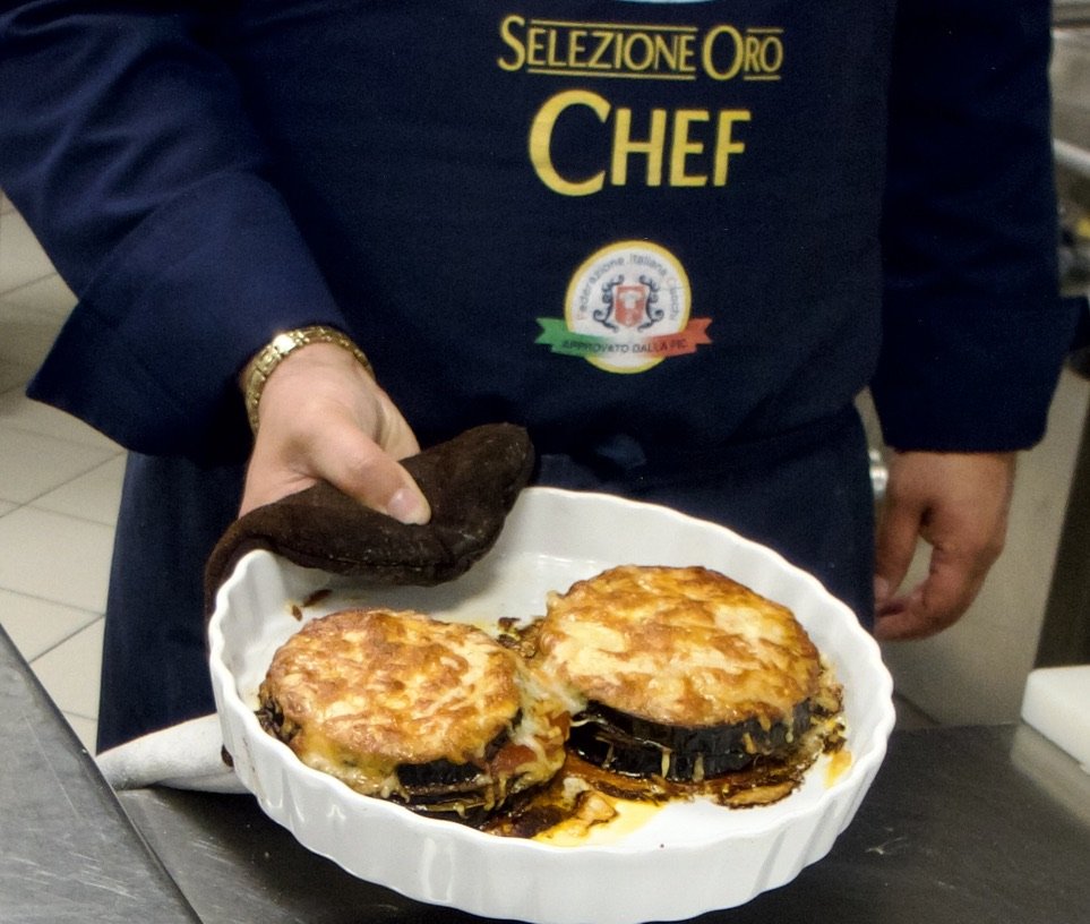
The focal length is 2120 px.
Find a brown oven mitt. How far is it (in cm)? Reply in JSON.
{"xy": [382, 539], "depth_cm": 99.0}
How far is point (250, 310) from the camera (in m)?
1.100
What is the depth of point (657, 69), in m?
1.126
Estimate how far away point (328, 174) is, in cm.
117.5
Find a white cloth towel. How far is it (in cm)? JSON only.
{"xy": [172, 760], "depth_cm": 98.6}
